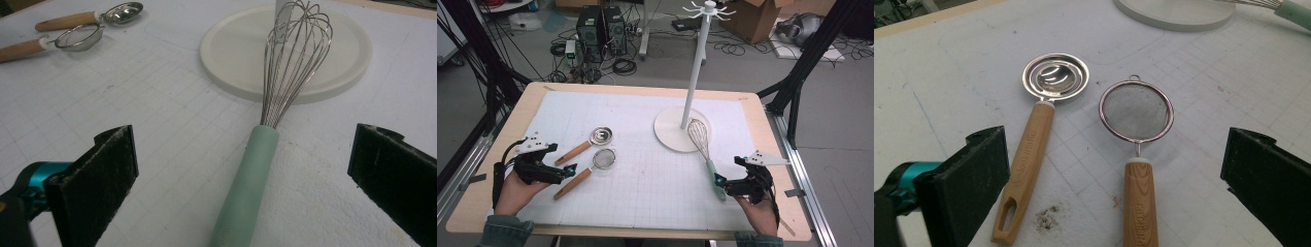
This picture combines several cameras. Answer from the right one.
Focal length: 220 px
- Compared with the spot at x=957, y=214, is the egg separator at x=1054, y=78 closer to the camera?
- No
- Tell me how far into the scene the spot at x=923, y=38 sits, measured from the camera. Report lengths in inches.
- Roughly 11.9 in
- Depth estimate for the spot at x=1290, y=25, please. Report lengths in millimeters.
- Roughly 358 mm
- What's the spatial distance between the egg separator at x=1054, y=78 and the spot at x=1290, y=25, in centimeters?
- Roughly 39.4 cm
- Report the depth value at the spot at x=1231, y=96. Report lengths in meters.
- Roughly 0.257 m
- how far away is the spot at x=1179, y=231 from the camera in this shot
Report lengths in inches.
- Roughly 6.6 in
